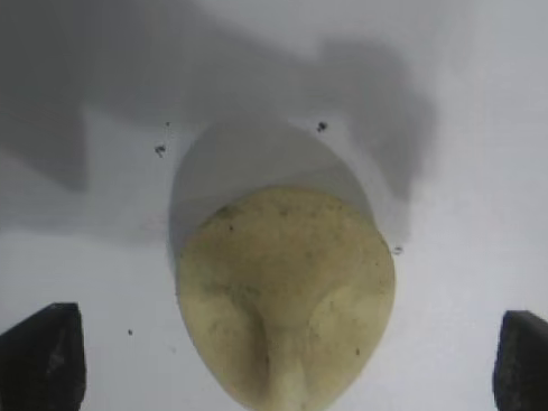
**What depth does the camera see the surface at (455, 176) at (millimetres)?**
157 mm

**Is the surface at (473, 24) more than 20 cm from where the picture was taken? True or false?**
false

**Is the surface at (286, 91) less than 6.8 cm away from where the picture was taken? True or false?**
false

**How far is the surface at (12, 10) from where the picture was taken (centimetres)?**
15 cm

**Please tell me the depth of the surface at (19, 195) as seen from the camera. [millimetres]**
159 mm

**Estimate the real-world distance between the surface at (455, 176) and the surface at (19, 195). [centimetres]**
12 cm

